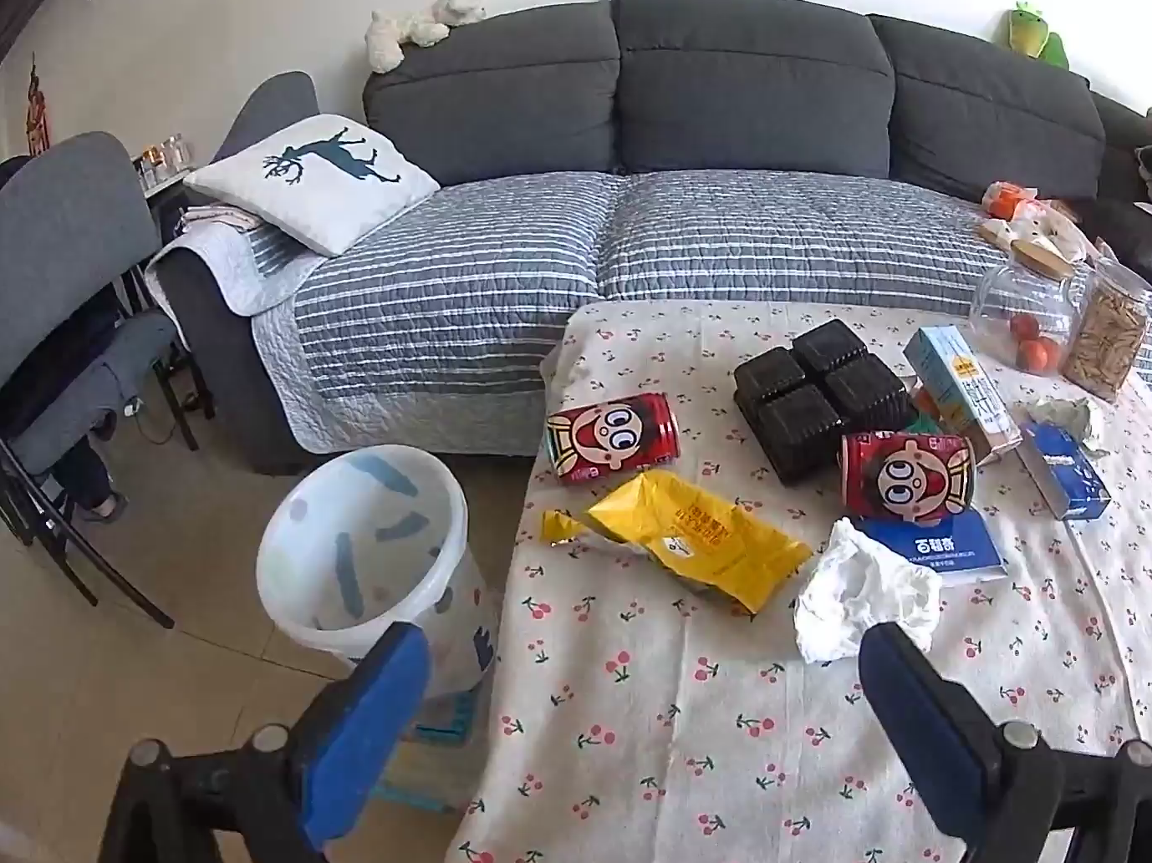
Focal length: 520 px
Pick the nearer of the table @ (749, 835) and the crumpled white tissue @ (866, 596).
The table, it seems.
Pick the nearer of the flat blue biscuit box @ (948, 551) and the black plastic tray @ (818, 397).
The flat blue biscuit box, it seems.
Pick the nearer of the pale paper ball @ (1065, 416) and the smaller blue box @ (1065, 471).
The smaller blue box, it seems.
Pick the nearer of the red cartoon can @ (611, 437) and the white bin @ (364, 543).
The red cartoon can, it seems.
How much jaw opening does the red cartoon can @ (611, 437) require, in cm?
4.7 centimeters wide.
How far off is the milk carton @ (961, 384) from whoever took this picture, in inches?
Its depth is about 13.4 inches.
